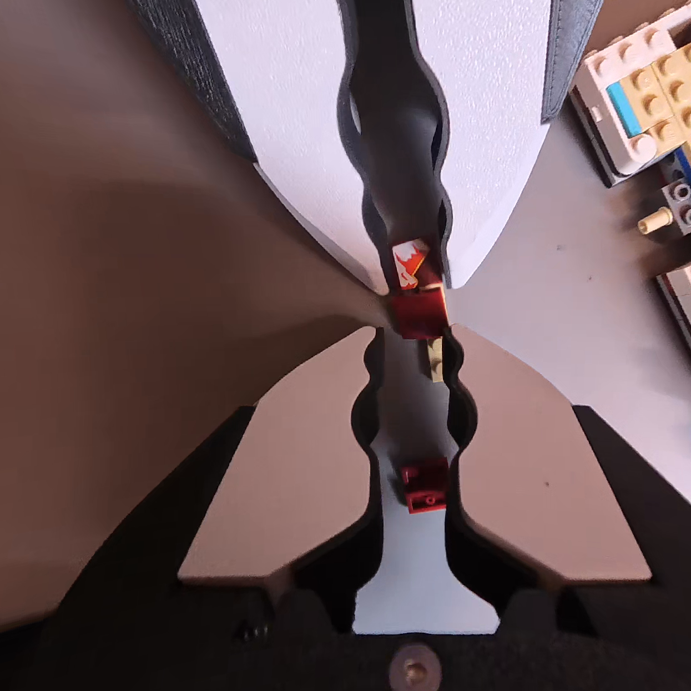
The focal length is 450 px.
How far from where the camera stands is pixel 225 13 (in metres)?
0.093

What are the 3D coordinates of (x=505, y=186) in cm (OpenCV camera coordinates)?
(4.2, -3.9, 10.8)

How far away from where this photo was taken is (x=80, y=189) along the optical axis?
0.174m

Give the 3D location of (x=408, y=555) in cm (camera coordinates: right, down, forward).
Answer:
(2.5, 7.4, 15.2)

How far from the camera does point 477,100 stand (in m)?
0.096

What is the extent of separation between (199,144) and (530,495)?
0.507 ft

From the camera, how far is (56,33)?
17.5 centimetres

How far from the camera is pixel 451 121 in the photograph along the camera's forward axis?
9.9cm

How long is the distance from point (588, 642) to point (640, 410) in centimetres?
11.5

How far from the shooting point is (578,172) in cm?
13.9

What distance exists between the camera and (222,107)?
10.6cm

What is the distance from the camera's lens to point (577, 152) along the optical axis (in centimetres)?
13.9

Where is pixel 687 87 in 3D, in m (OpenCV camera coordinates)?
(0.097, -0.072, 0.113)

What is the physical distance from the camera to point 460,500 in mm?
71
